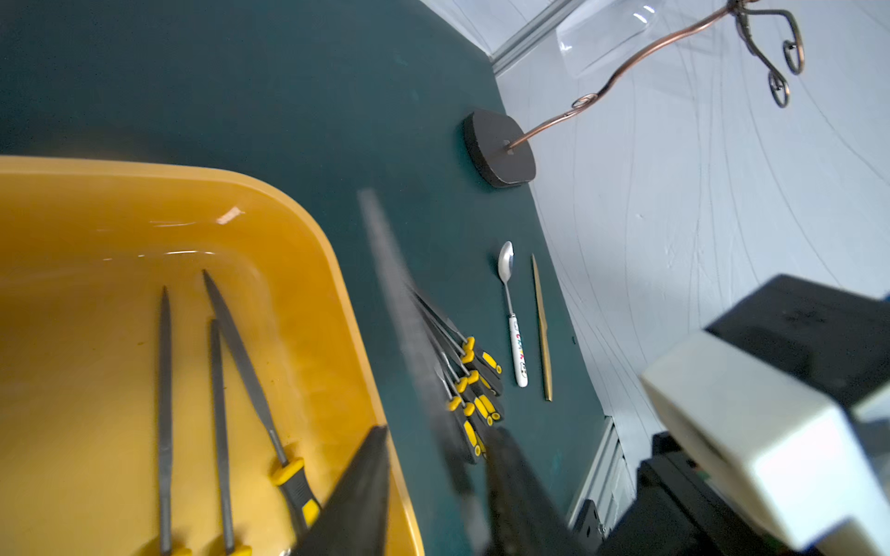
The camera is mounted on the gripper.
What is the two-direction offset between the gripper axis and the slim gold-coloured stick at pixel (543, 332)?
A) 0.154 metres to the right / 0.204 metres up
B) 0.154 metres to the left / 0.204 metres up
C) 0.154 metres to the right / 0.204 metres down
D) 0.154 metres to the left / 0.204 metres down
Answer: C
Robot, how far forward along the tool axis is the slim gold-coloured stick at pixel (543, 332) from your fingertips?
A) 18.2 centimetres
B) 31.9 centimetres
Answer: B
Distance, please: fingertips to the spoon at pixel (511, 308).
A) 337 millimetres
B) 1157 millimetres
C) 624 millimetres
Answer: A
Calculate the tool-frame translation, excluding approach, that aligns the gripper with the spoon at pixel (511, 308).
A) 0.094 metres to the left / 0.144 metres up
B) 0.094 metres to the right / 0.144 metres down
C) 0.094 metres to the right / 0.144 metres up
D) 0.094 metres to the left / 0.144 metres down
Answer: B
